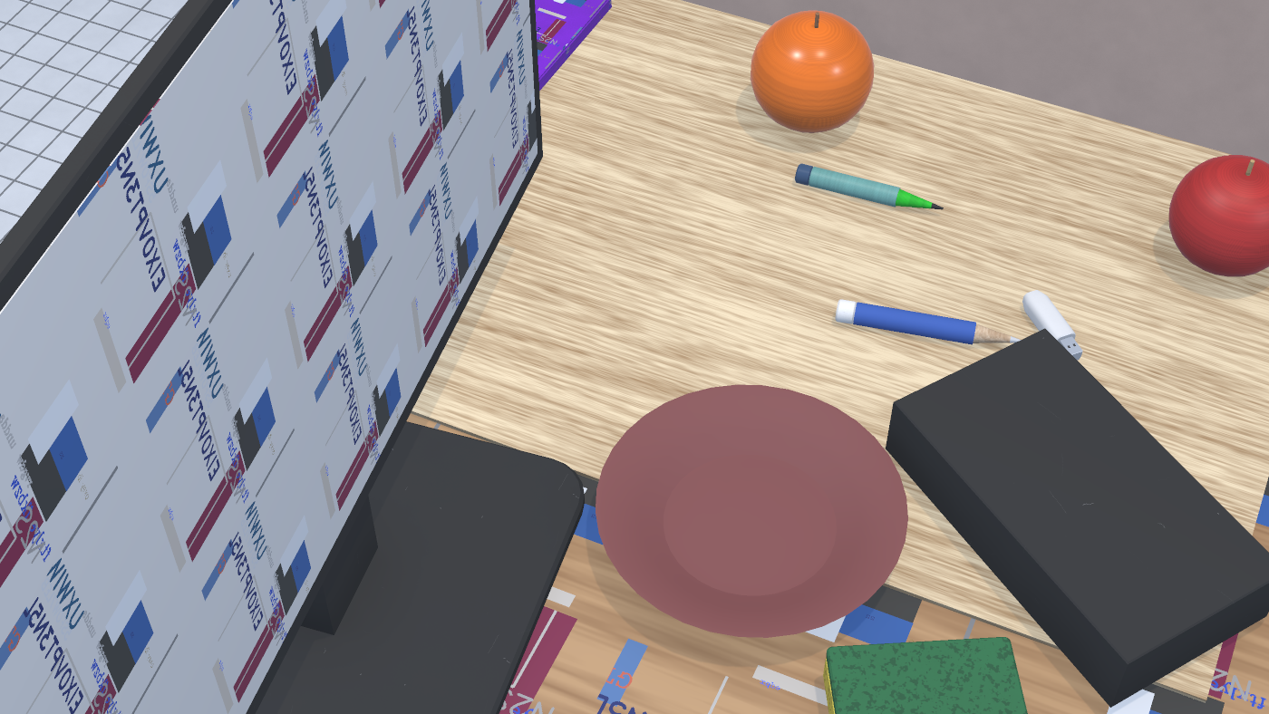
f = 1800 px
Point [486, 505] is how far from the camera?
36.8 in

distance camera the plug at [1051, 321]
39.8 in

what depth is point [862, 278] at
41.4 in

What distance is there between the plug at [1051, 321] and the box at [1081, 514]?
6.2 in

